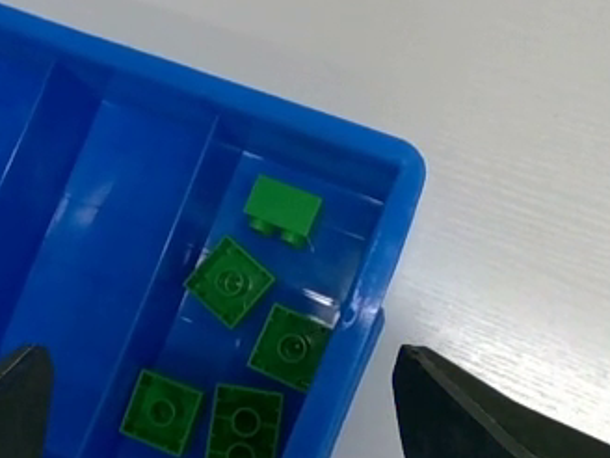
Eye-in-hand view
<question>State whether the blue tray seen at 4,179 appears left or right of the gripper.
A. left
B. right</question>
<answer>A. left</answer>
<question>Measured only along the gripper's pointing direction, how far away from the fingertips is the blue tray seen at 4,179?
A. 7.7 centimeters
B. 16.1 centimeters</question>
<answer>B. 16.1 centimeters</answer>
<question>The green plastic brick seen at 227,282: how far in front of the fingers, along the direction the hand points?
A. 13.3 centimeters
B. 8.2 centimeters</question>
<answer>A. 13.3 centimeters</answer>
